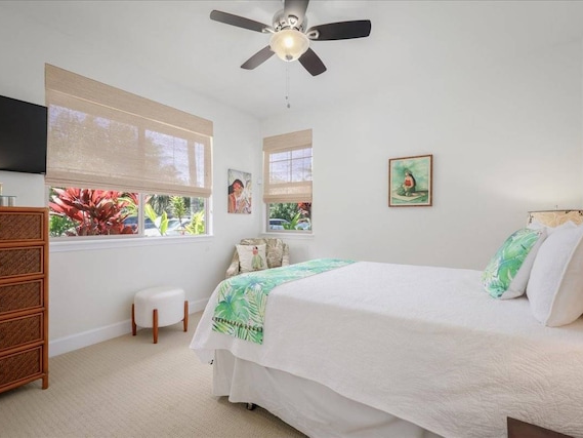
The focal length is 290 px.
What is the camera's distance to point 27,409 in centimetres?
176

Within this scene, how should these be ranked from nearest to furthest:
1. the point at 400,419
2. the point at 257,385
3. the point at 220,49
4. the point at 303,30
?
the point at 400,419
the point at 257,385
the point at 303,30
the point at 220,49

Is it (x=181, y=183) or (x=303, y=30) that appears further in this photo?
(x=181, y=183)

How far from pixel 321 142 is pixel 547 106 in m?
2.43

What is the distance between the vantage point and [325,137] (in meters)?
4.18

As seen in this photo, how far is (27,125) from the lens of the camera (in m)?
2.22

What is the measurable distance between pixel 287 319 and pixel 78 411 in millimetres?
1447

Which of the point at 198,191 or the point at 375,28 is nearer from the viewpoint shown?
the point at 375,28

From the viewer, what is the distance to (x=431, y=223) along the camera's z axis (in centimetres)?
346

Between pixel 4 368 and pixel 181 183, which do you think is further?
pixel 181 183

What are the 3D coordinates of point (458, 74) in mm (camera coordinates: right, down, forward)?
(1842, -1599, 3296)

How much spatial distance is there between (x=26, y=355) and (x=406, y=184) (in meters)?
3.83

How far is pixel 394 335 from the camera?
1.29m

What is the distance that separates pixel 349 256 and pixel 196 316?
83.6 inches

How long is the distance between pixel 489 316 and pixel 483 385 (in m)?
0.30

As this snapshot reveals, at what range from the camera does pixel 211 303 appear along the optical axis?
1.87 meters

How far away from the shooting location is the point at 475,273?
224 cm

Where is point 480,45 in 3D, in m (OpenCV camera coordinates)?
(1.77, -1.63, 2.81)

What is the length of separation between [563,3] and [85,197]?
4.44m

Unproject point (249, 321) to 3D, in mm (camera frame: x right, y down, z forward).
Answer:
(-246, 594, 1685)

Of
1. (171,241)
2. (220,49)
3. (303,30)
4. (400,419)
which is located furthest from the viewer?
(171,241)

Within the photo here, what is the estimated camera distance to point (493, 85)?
10.3 feet

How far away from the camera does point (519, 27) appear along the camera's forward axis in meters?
2.56
